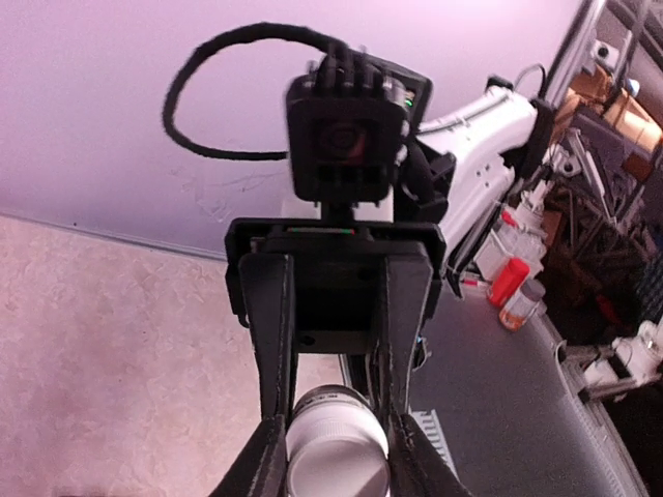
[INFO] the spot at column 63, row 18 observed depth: 36cm
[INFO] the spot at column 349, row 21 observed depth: 45cm
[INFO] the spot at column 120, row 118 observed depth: 48cm
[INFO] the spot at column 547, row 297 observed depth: 254cm
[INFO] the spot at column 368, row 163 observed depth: 11cm
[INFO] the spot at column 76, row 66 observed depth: 42cm
